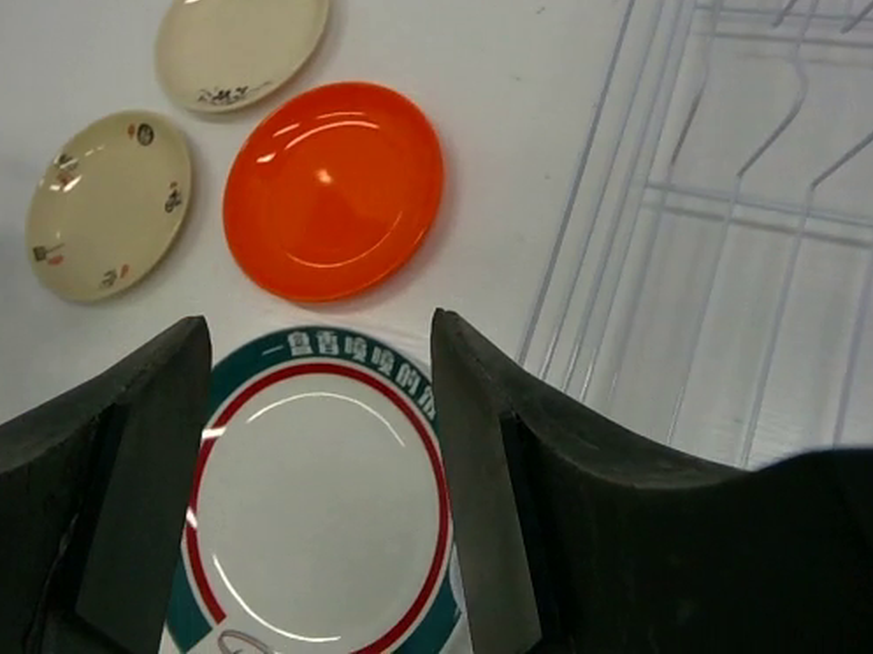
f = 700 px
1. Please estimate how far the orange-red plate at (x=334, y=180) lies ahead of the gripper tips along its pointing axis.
23.7 cm
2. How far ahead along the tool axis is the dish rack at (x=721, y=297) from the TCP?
11.5 cm
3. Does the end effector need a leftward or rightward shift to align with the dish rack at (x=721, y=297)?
right
